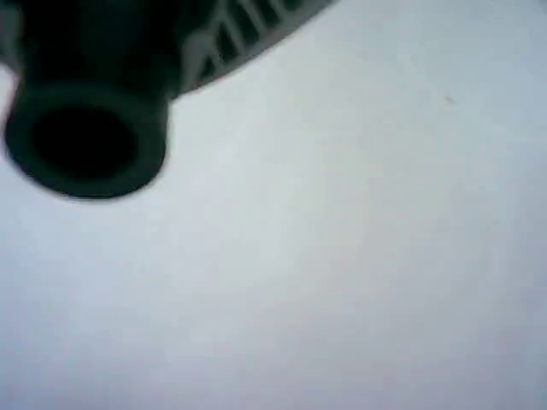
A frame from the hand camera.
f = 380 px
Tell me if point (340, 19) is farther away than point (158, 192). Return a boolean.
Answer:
False
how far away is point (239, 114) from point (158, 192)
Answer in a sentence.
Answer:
distance from point (158, 192) to point (239, 114) is roughly 60 mm
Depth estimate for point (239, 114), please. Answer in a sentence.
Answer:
The camera sees point (239, 114) at a depth of 187 mm.
